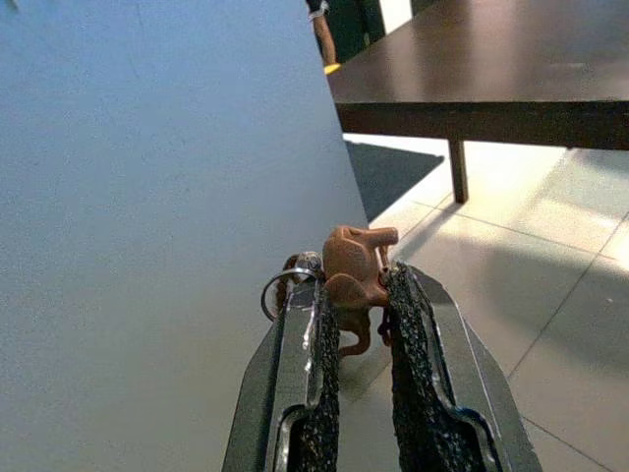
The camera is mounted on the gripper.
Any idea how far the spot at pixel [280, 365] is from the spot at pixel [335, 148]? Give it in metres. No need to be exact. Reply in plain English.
In the real scene, the spot at pixel [280, 365] and the spot at pixel [335, 148] are separated by 0.69 metres, point to point.
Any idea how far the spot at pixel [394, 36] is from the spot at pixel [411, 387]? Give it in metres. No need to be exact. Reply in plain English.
In the real scene, the spot at pixel [394, 36] and the spot at pixel [411, 387] are separated by 1.01 metres, point to point.
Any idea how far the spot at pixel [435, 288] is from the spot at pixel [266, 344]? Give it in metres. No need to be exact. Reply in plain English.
In the real scene, the spot at pixel [435, 288] and the spot at pixel [266, 344] are separated by 0.04 metres, point to point.
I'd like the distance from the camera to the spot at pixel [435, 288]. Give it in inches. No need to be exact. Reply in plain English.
In camera coordinates, the spot at pixel [435, 288] has a depth of 4 inches.
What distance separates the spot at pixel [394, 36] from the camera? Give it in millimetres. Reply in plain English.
The depth of the spot at pixel [394, 36] is 940 millimetres.
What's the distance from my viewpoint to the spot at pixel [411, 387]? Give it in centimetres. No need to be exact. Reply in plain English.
Seen from the camera, the spot at pixel [411, 387] lies at a depth of 8 centimetres.
